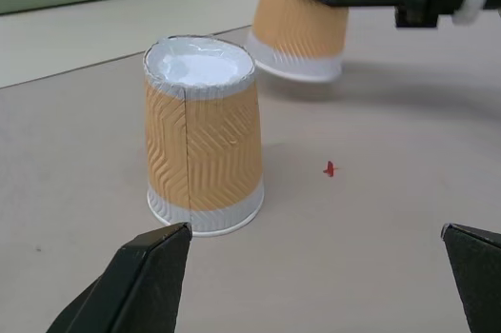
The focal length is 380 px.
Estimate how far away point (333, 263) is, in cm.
21.3
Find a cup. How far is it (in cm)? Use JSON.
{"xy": [203, 139], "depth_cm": 18.1}
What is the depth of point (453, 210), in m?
0.25
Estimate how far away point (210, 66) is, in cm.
18.1
